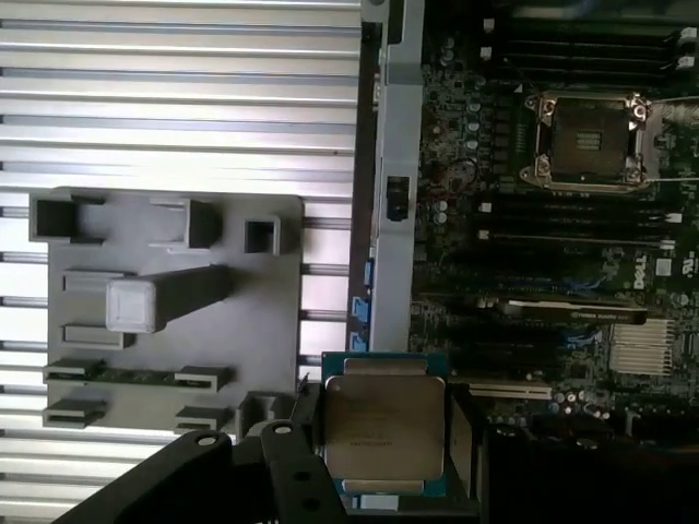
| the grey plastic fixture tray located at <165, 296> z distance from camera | 24.1 cm |
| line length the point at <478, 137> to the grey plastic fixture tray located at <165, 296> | 25.4 cm |
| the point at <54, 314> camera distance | 37.1 cm |
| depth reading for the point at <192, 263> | 36.6 cm |
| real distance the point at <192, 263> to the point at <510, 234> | 26.1 cm |
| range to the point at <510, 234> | 33.5 cm |
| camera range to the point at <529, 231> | 33.7 cm |
